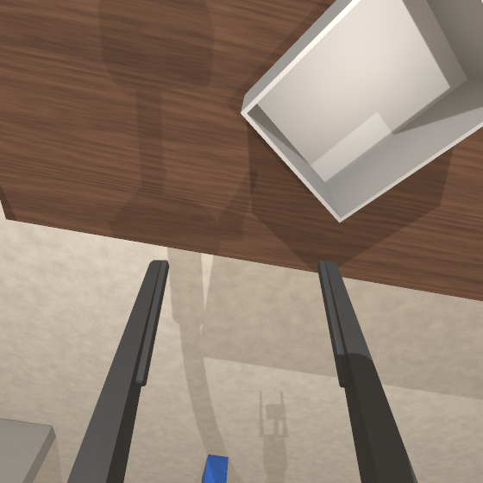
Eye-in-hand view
In this image, is the bin @ (372, 95) less than 30 centimeters from the tips of the fingers? Write 1 for yes and 0 for no. 1
State whether point (454, 57) appears left or right of the gripper. right
Tell me how far the end effector's fingertips are from point (98, 52). about 17.0 centimeters
Is point (111, 218) within a radius of 30 centimeters around the gripper fingertips? Write 1 for yes and 0 for no. 1
